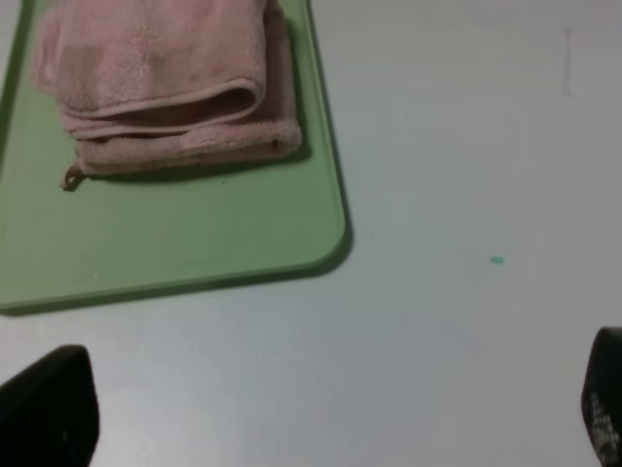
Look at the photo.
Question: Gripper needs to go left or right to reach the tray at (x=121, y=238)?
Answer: Left

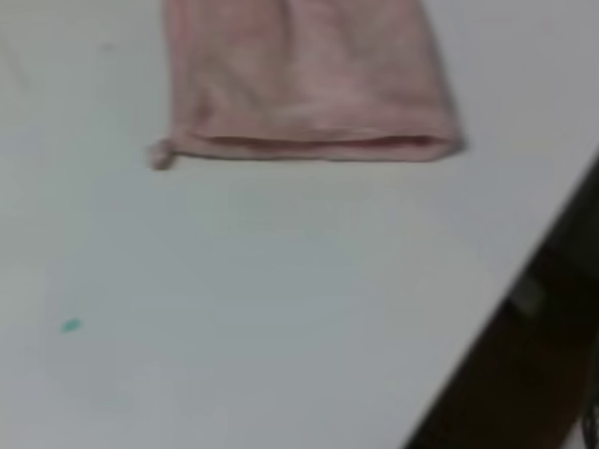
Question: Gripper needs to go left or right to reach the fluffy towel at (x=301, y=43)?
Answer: Right

